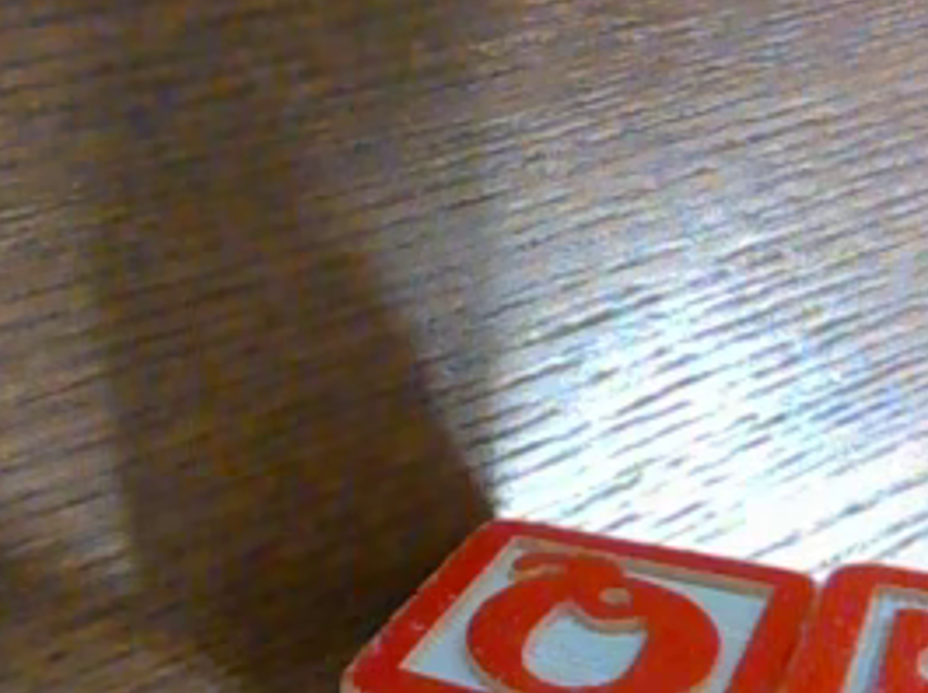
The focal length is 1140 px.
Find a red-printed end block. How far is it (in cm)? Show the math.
Pixel: (597, 645)
Endpoints: (424, 588), (773, 690)
Apparent span = sqrt((773 - 424)^2 + (690 - 588)^2) = 364 px
True span ≈ 2.8 cm
Depth = focal length * true span / apparent span = 1140 * 2.8 / 364 = 8.8 cm
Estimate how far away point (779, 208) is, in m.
0.110
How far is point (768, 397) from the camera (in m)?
0.117
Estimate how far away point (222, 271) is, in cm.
8.9
